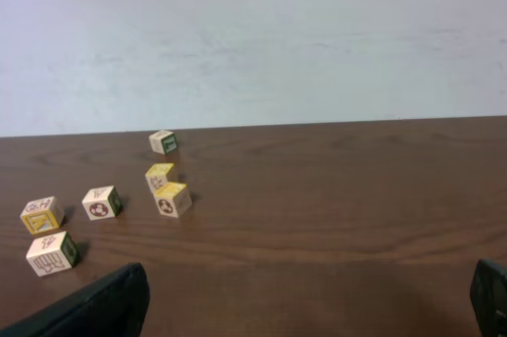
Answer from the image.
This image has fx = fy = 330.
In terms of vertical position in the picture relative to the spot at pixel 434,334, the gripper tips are further up.
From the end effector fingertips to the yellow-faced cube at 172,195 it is 33.5 cm.
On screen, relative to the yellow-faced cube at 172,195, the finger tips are lower.
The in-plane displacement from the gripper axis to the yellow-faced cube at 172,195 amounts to 15.9 cm to the left and 11.9 cm down.
